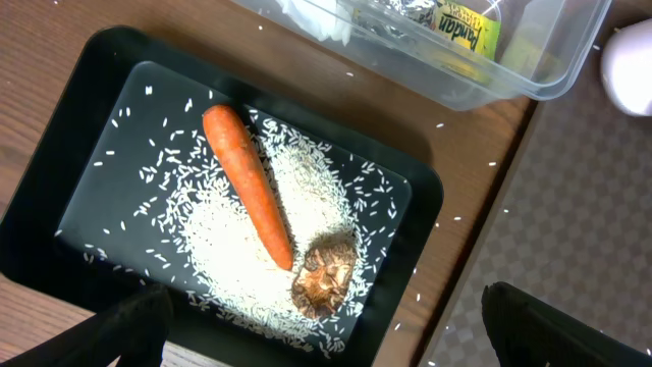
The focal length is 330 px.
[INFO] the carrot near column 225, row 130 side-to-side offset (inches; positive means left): +3
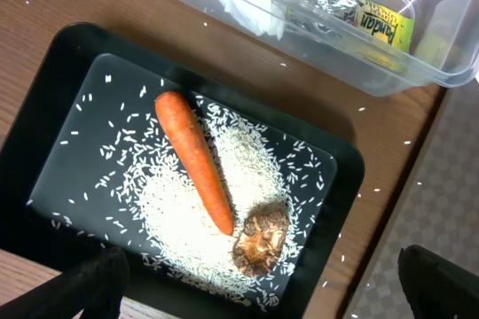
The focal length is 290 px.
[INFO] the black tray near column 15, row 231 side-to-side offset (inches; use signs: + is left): +8
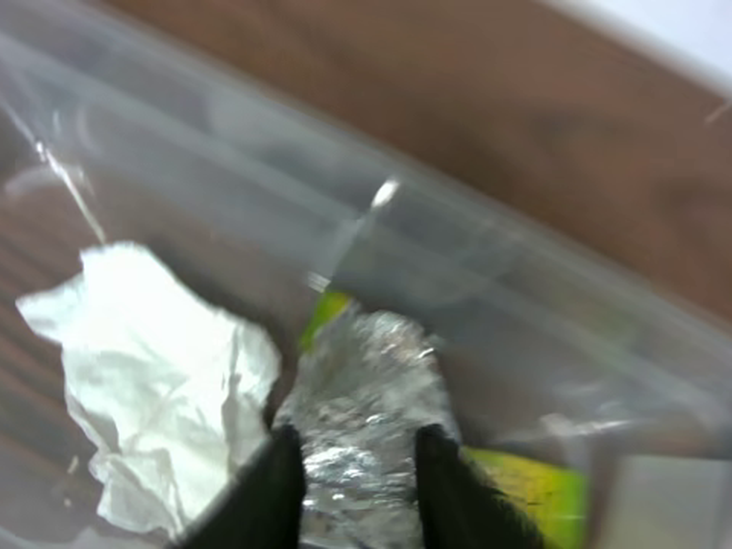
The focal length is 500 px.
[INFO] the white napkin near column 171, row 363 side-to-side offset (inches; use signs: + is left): +3
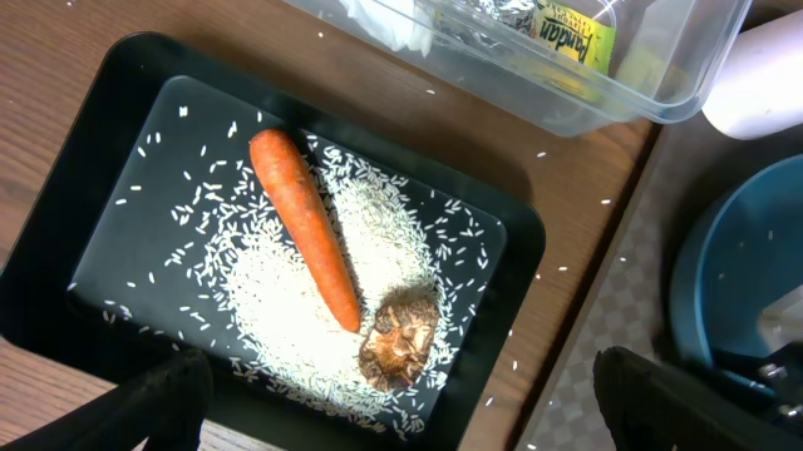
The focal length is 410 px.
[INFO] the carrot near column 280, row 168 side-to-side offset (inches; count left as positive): +3
